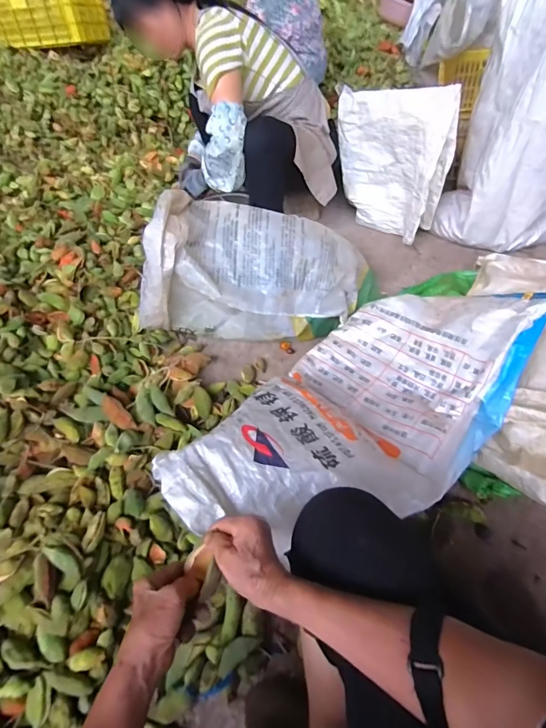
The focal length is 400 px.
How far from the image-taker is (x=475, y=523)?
79.9 centimetres

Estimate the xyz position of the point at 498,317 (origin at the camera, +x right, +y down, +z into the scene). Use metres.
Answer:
(0.492, -0.102, 0.864)

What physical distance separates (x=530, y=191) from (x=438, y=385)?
27.70 inches

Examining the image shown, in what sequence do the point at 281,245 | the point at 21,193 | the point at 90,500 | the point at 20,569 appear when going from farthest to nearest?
the point at 21,193
the point at 281,245
the point at 90,500
the point at 20,569

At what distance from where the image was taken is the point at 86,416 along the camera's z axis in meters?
0.96

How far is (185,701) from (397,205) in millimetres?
1453

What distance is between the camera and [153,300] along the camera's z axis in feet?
3.39

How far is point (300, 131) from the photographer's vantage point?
4.011 ft

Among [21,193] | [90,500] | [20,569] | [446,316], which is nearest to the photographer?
[20,569]

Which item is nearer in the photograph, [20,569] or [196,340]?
[20,569]

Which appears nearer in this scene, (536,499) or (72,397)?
(536,499)

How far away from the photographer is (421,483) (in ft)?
2.28

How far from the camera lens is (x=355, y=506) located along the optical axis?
460mm

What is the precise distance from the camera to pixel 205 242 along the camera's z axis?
104.3 cm

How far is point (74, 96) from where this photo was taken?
6.790 ft

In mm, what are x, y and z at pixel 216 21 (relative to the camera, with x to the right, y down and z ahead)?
(-156, -946, 1094)

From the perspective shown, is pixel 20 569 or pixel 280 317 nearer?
pixel 20 569

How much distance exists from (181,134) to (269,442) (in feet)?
7.87

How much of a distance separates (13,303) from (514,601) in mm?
1463

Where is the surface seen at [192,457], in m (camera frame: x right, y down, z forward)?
(-0.128, 0.148, 0.626)

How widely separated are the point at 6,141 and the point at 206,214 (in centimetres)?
156.5

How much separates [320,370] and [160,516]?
1.629 ft

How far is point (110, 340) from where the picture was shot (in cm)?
116.8
